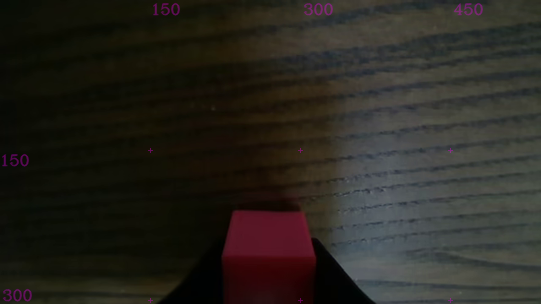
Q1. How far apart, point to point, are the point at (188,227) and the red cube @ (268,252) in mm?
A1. roughly 37 millimeters

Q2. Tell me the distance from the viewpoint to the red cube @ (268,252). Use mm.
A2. roughly 78 millimeters

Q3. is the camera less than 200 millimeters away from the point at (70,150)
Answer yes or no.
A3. yes

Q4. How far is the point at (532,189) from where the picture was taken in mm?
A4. roughly 107 millimeters

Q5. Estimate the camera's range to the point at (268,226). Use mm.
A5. roughly 91 millimeters

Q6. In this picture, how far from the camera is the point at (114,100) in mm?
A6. roughly 88 millimeters

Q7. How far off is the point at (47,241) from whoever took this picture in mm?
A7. roughly 99 millimeters

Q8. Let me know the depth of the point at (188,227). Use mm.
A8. roughly 100 millimeters

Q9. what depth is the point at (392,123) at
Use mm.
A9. roughly 98 millimeters

